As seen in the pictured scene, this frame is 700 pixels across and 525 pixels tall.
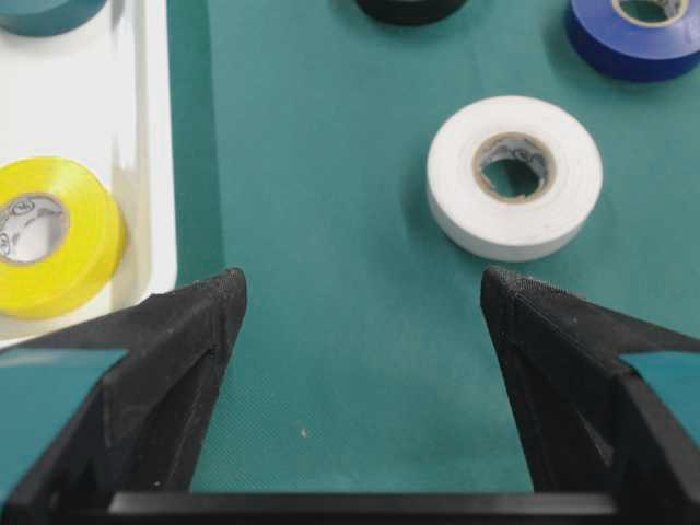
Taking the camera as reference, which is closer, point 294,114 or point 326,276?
point 326,276

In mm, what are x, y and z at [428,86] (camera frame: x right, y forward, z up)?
(45, 353, 87)

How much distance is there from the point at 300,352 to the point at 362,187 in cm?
8.5

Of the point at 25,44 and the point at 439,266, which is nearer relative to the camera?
the point at 439,266

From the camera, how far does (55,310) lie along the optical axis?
0.30 metres

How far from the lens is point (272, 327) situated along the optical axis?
12.11 inches

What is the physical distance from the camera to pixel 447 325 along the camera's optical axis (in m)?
0.30

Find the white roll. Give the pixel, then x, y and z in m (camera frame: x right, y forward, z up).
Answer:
(513,176), at (0.082, 0.329, 0.038)

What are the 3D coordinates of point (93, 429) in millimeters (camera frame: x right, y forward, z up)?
(-33, 93, -23)

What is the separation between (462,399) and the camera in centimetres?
28.9

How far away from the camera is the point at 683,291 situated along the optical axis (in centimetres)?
30.0

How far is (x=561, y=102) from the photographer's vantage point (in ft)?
1.13

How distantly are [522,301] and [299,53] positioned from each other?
0.27 meters

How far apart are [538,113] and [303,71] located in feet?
0.40

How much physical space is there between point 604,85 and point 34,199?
0.28 meters

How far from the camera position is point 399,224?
32.4 cm

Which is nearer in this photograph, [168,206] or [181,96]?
[168,206]

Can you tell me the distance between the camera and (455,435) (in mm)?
284
